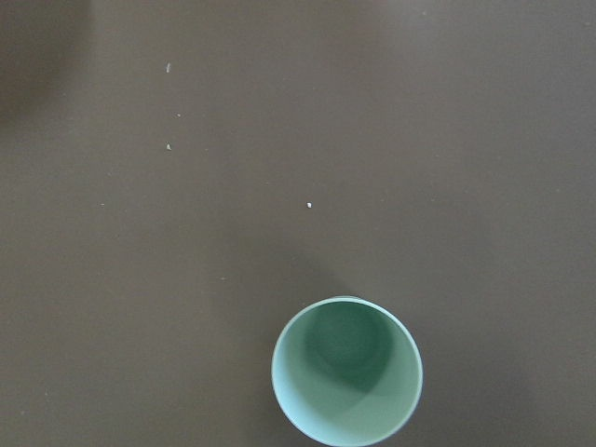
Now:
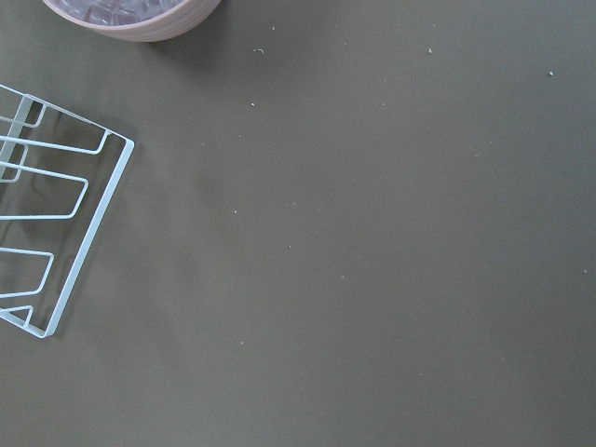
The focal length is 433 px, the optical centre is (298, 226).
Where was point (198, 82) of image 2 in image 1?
out of view
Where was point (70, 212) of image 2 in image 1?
out of view
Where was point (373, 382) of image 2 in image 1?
out of view
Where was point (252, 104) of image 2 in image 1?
out of view
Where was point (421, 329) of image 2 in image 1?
out of view
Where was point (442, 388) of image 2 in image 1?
out of view
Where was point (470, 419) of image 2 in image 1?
out of view
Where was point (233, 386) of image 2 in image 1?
out of view
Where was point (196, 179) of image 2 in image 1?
out of view
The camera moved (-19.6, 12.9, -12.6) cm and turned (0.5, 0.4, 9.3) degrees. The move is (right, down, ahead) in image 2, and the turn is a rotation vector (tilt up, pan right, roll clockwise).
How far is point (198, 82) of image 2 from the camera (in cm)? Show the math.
Same point in image 1: out of view, so can't triangulate
Estimated depth ≈ 43.9 cm
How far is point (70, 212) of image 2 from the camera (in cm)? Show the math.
Same point in image 1: out of view, so can't triangulate
Estimated depth ≈ 45.2 cm
